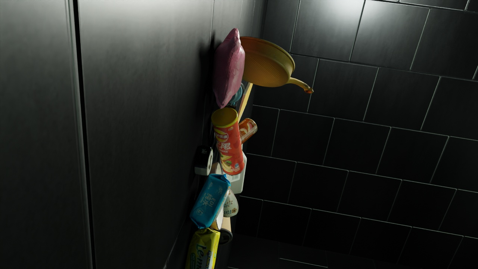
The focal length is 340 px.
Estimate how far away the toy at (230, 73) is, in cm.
81.3
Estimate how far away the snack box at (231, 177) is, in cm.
124.6
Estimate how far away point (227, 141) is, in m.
0.931
